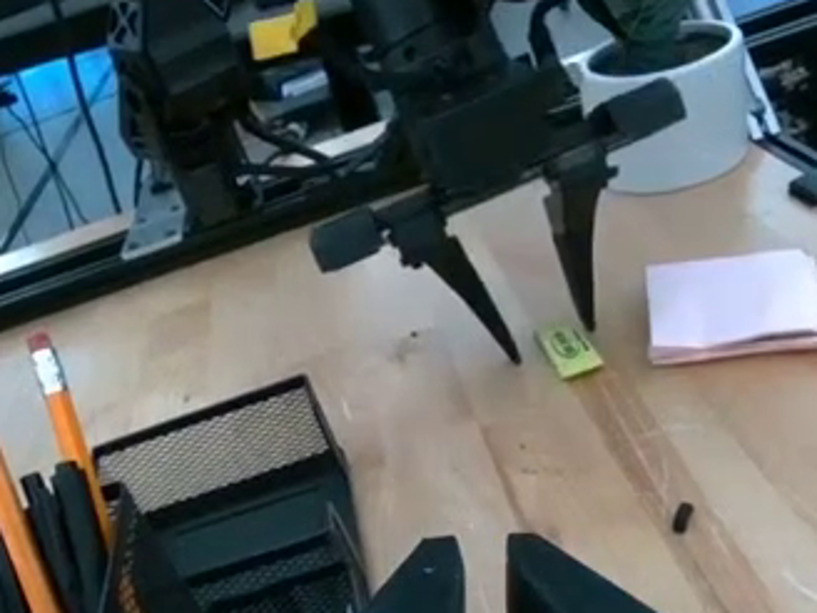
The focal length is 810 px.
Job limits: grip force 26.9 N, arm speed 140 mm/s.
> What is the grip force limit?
The grip force limit is 26.9 N.
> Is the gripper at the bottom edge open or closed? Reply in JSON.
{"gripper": "open"}
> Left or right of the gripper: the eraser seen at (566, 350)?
Right.
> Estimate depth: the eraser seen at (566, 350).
401 mm.
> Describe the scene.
A black robot arm reaches over a light wooden table, with its two pointed fingers around a small yellow-green block. A stack of pale pink paper and a white plant pot are on the right, and a black mesh desk organizer is at the lower left. The tips of another black gripper show at the bottom edge.
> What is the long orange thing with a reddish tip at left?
It is a pencil.
